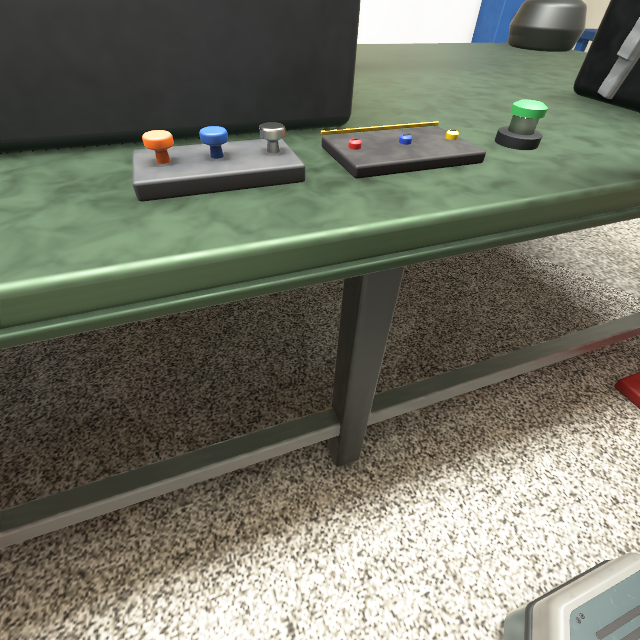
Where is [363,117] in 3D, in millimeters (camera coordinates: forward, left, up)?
(752, -91, 425)

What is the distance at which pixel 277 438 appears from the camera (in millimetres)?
888

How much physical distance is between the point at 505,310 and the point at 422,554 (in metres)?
1.12

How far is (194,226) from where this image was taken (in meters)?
0.41

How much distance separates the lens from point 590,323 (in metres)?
1.59

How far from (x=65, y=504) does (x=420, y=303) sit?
4.657 feet

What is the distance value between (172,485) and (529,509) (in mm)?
965

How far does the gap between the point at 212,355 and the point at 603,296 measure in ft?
6.02

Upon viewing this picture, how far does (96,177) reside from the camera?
494 mm

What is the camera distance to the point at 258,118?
0.62 metres

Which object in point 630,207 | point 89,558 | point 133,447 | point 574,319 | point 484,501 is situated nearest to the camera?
point 630,207

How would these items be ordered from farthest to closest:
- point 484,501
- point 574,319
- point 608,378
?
point 574,319
point 608,378
point 484,501

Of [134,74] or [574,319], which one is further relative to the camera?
[574,319]

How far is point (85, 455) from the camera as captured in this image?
1.08 meters

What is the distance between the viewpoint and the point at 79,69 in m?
0.50

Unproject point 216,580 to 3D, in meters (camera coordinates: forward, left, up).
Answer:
(0.873, 0.252, -0.635)

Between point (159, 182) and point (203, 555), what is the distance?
0.91 m

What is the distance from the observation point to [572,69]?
1.28 meters

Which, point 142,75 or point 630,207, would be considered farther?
point 630,207

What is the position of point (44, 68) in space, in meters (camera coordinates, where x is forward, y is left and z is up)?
(0.486, 0.374, 0.341)

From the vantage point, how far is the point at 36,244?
37.1cm

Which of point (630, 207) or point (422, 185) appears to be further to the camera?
point (630, 207)

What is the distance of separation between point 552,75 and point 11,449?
2091 mm
